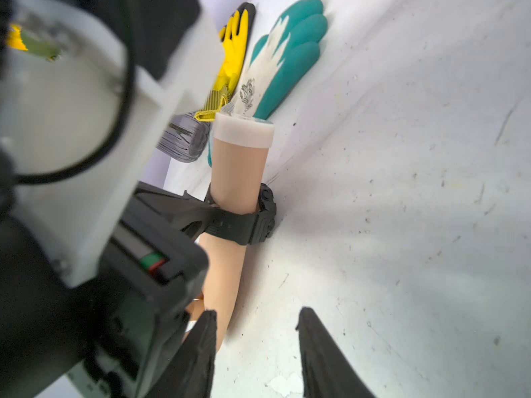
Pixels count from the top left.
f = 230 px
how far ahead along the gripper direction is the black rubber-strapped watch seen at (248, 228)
9.0 centimetres

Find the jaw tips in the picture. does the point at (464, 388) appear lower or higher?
Lower

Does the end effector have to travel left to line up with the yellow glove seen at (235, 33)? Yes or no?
Yes

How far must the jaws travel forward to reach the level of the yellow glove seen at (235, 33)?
41.2 centimetres

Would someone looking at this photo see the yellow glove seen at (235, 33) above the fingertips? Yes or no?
Yes

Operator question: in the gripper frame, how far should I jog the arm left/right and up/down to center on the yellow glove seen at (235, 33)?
3.8 centimetres to the left, 14.5 centimetres up

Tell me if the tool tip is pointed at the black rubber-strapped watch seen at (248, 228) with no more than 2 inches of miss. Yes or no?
Yes

